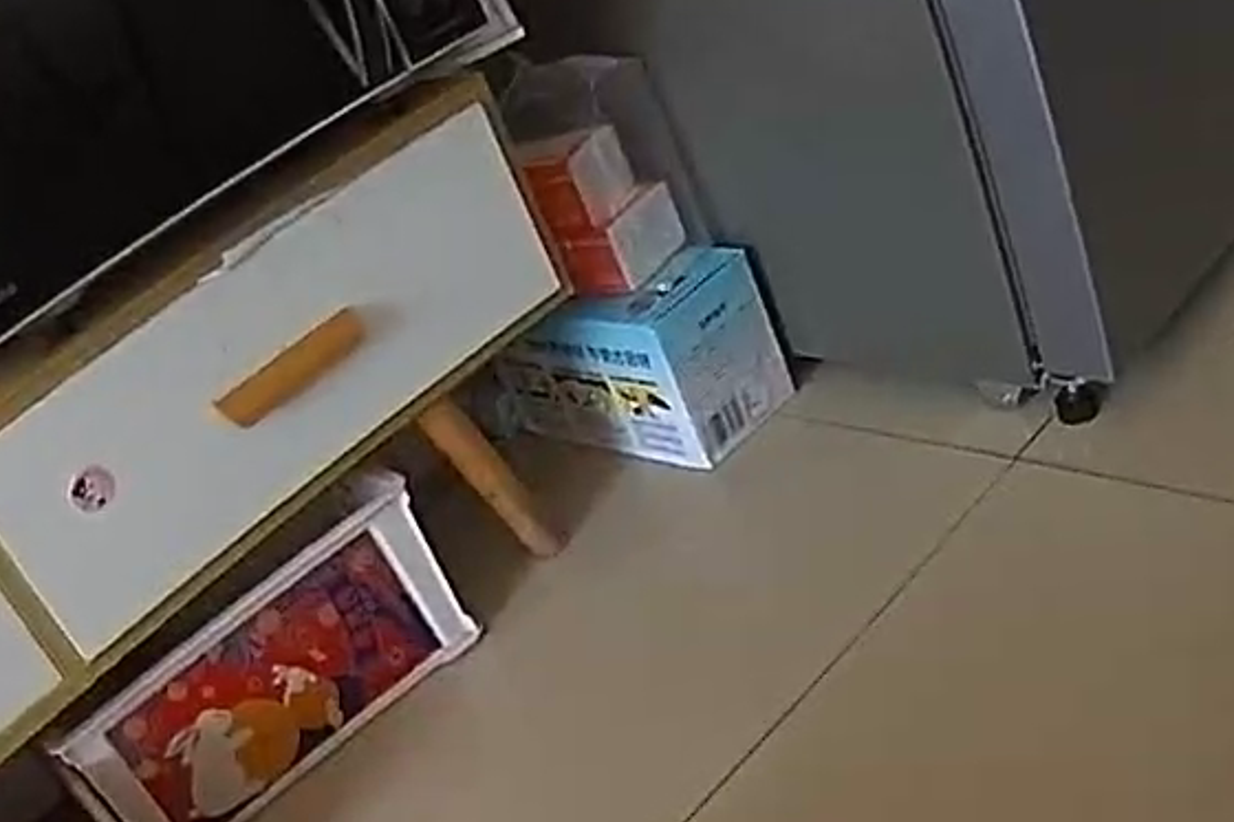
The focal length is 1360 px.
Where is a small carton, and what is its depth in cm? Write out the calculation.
Position in the image: (677, 373)
Endpoints: (610, 298), (686, 467)
Apparent span = sqrt((686 - 610)^2 + (467 - 298)^2) = 185 px
Real span ≈ 16.4 cm
Depth = focal length * real span / apparent span = 1360 * 16.4 / 185 = 120.6 cm
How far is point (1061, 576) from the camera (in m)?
0.929
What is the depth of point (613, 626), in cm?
105.4
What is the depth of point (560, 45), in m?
1.146
